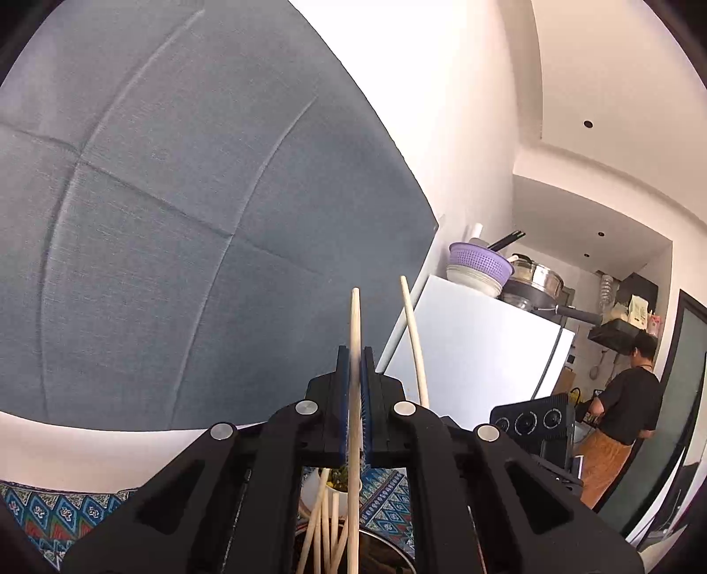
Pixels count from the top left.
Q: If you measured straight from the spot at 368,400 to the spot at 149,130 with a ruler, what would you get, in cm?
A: ~29 centimeters
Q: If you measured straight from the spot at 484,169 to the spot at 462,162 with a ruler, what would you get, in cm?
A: ~33 centimeters
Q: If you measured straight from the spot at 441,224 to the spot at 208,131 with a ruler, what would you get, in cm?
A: ~74 centimeters
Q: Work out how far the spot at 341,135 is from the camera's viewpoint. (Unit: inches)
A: About 15 inches from the camera.
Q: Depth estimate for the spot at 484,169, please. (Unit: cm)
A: Approximately 103 centimeters.
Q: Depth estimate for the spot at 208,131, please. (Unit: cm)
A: The spot at 208,131 sits about 22 centimeters away.
